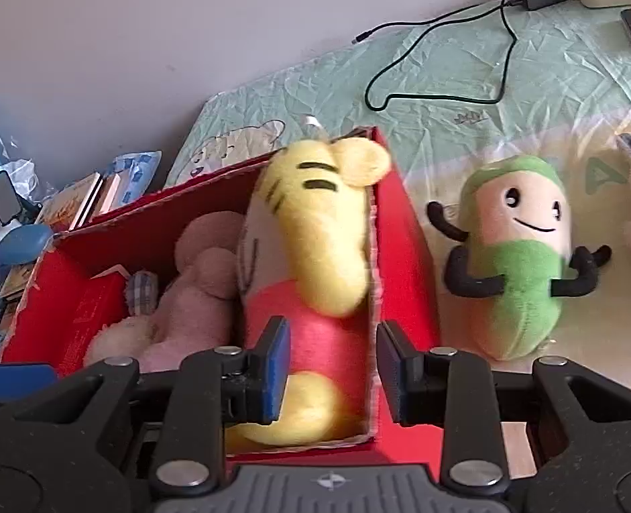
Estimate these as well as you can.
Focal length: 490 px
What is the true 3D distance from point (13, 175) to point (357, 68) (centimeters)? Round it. approx 67cm
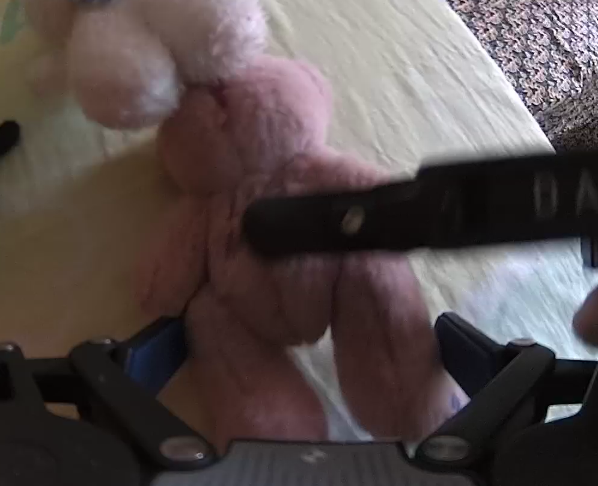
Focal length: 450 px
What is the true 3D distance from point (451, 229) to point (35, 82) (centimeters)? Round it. approx 20cm
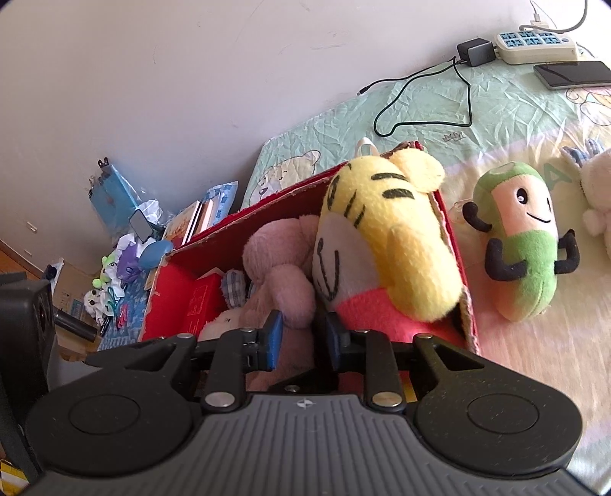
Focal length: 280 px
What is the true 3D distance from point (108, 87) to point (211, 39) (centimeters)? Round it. approx 33cm
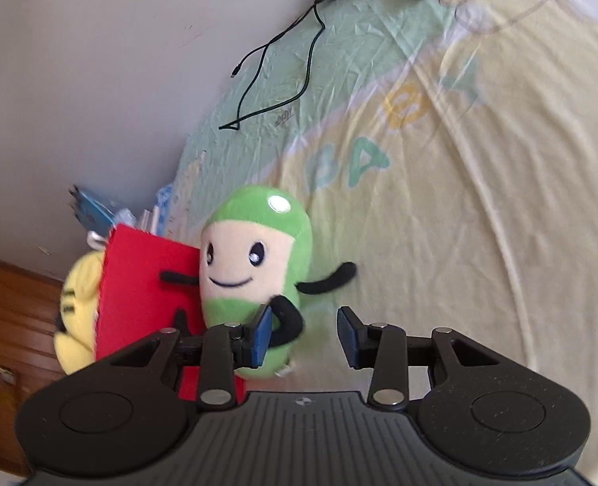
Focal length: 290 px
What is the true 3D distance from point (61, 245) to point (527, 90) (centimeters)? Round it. approx 194cm
